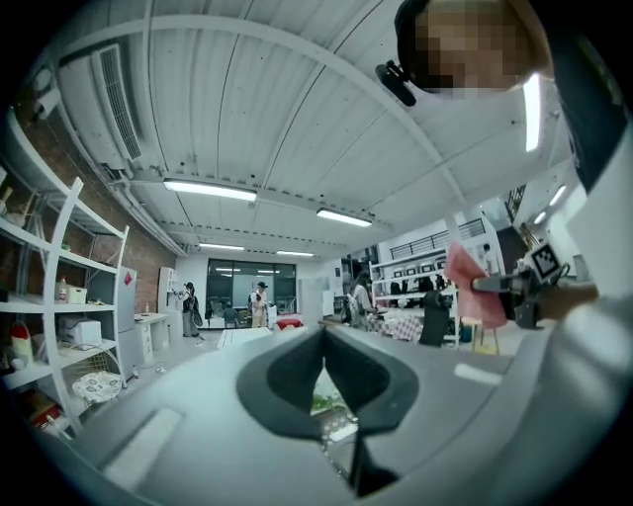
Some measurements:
1. Estimate the camera's range to the surface at (330,162). (in m) Answer in JSON.
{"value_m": 1.81}
2. In terms of distance from the camera, by what margin does the surface at (399,231) exceed the surface at (314,184) in m? Answer in JSON.
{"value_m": 1.57}
3. Which is closest to the camera between the surface at (232,265) and the surface at (271,140)? Answer in JSON.
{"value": "surface at (271,140)"}
4. Quick one: depth of the surface at (203,153) in m? Answer in JSON.
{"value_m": 1.35}
